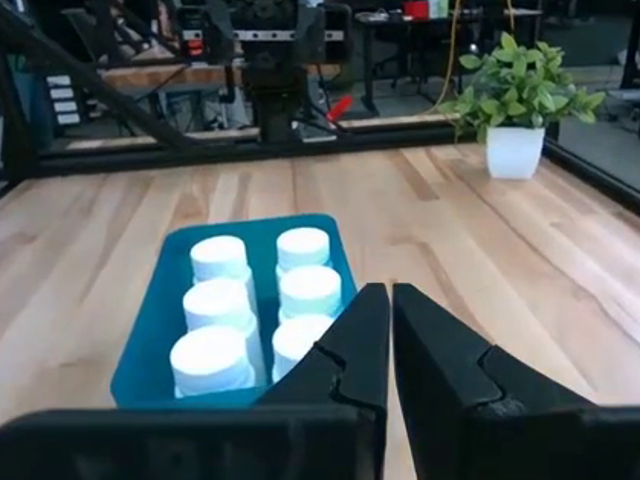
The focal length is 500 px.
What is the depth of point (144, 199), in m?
0.600
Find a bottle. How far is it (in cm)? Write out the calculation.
Position in the image: (210, 360)
Opposite edges: (172, 365), (246, 354)
Span in pixels = √((246 - 172)² + (365 - 354)²) = 75 px
Physical span ≈ 3.2 cm
Distance from the camera = focal length × physical span / span in pixels = 500 × 3.2 / 75 = 21.3 cm
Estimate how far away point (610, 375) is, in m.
0.311
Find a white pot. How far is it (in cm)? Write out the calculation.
Position in the image: (515, 144)
Opposite edges: (488, 152), (541, 152)
Span in pixels = 541 - 488 = 53 px
Physical span ≈ 6.1 cm
Distance from the camera = focal length × physical span / span in pixels = 500 × 6.1 / 53 = 57.5 cm
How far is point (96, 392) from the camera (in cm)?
31.4
